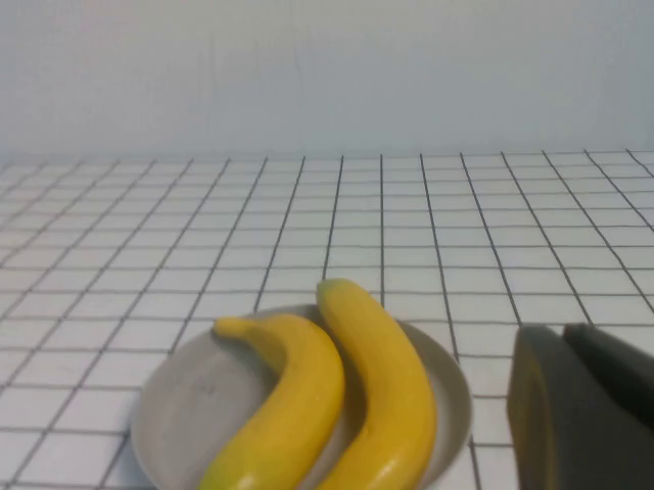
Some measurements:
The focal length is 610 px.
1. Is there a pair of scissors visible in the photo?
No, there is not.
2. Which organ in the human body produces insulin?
The pancreas
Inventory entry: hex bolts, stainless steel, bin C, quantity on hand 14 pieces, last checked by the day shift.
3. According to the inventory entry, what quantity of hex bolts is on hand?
14 pieces
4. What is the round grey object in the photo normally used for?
It is normally used for holding or serving food.
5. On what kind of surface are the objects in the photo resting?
They are resting on a white surface marked with a grid of dark lines.
6. How much more distant than the point at (x=273, y=442) is the grey-blue plate seen at (x=189, y=409) in cm? Roughly is fine. Answer in a sentence.
The range offset of the grey-blue plate seen at (x=189, y=409) beyond the point at (x=273, y=442) is 8 cm.
